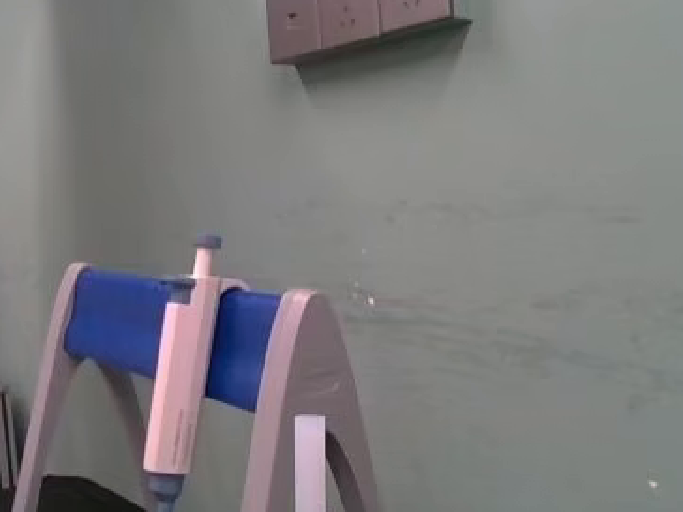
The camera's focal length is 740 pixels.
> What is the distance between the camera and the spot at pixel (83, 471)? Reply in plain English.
The spot at pixel (83, 471) sits 57.8 inches from the camera.
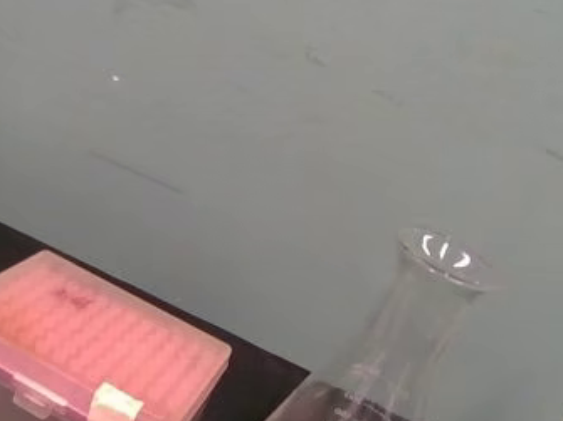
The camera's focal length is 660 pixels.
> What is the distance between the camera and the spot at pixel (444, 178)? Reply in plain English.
The spot at pixel (444, 178) sits 25.4 inches from the camera.
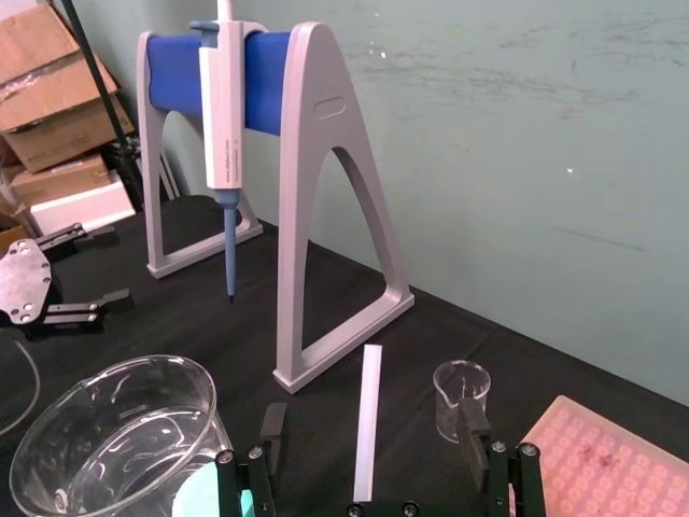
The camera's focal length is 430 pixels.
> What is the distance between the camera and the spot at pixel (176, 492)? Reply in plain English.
The spot at pixel (176, 492) sits 7.4 inches from the camera.
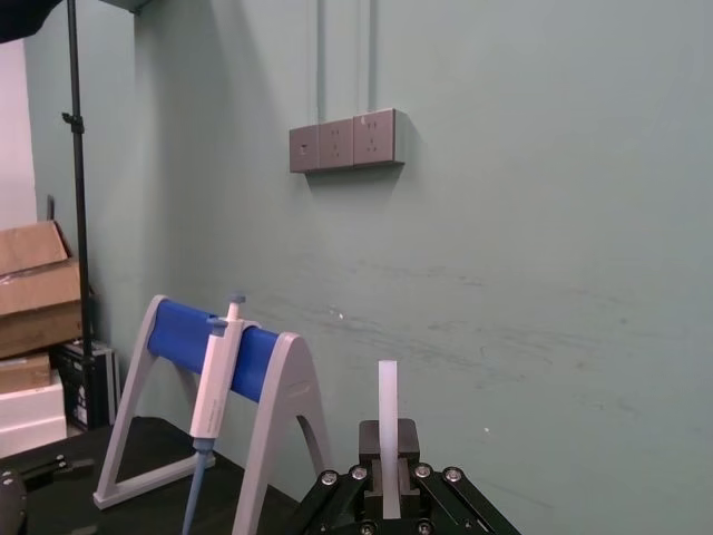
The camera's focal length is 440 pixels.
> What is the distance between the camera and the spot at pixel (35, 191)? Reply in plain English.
The spot at pixel (35, 191) sits 86.0 inches from the camera.
